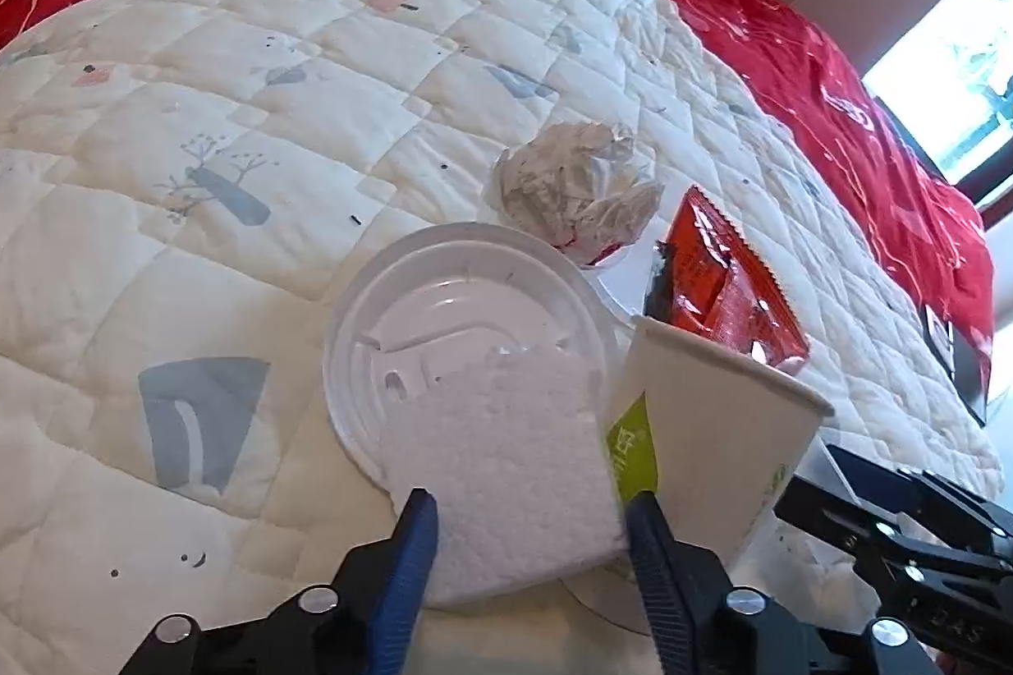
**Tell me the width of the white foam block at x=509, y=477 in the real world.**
Approx. 5.6 centimetres

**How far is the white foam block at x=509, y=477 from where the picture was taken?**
Approx. 12.0 centimetres

